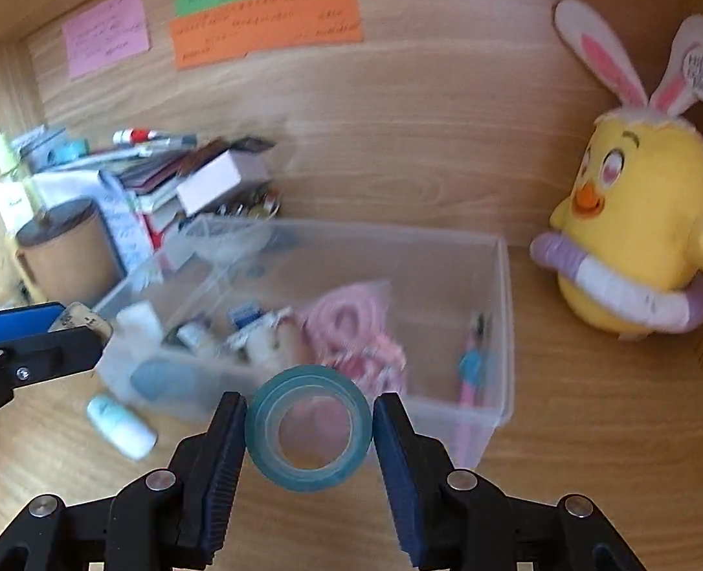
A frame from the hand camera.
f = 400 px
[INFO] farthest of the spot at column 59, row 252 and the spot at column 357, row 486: The spot at column 59, row 252
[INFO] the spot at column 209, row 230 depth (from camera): 0.343 meters
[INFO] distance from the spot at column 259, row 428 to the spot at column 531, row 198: 0.357 meters
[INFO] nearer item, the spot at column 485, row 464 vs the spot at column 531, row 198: The spot at column 485, row 464
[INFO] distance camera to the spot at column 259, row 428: 0.114 meters
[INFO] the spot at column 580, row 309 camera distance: 0.276 meters
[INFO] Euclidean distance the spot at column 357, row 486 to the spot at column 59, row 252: 0.312 meters
